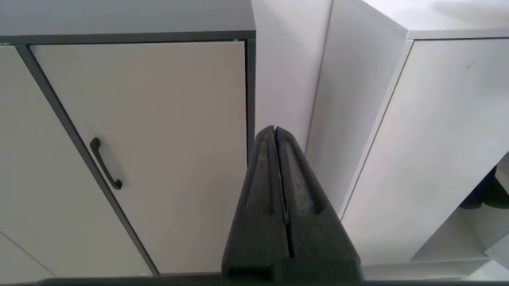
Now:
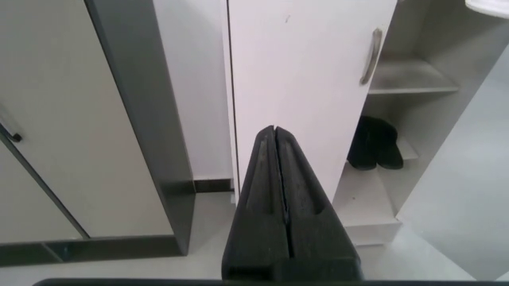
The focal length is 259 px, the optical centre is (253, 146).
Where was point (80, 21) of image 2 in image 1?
[232, 66]
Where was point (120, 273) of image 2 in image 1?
out of view
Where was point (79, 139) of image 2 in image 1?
[184, 185]
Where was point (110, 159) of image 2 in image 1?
[211, 204]
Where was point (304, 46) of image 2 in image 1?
[473, 94]
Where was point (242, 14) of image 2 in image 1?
[422, 61]
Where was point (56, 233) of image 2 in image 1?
[127, 270]
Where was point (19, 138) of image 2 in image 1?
[120, 184]
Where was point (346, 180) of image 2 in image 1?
hidden
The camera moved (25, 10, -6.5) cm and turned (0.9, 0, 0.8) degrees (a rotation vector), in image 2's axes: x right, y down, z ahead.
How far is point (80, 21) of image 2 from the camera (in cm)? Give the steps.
Match in image 1: (232, 66)
Lens distortion: small
With the camera's turn undone = (232, 66) rotated by (-0.9, 0, -0.8) degrees = (231, 71)
Disparity in x = 231 - 80 = 151 px
Pixels from centre = 231 - 253 = -22 px
Depth = (focal length * move right - pixels from centre * move ahead) / disparity = (259 * 25 - (-22) * (-6.5)) / 151 = (6475 - 143) / 151 = 6332 / 151 = 41.9 cm
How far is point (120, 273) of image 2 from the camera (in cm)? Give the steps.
Match in image 1: out of view, so can't triangulate
Depth ~ 84.4 cm
